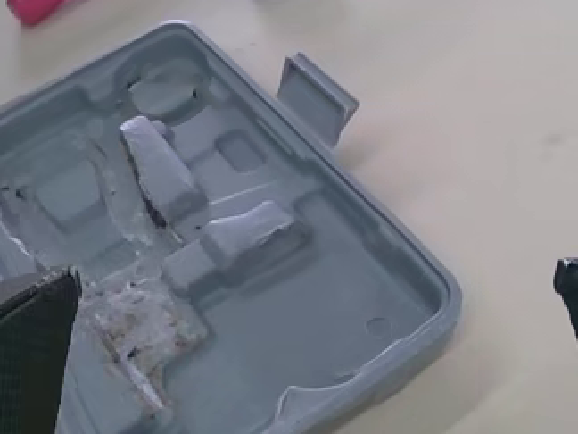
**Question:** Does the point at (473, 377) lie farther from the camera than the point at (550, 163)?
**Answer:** no

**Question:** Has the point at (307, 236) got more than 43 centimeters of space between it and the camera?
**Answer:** no

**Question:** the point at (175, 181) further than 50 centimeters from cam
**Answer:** no

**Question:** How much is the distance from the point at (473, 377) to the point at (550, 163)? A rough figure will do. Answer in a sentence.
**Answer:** The direct distance between the point at (473, 377) and the point at (550, 163) works out to 10 centimeters.

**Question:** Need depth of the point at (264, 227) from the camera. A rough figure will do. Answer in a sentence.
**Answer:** The point at (264, 227) has a depth from the camera of 25 centimeters.

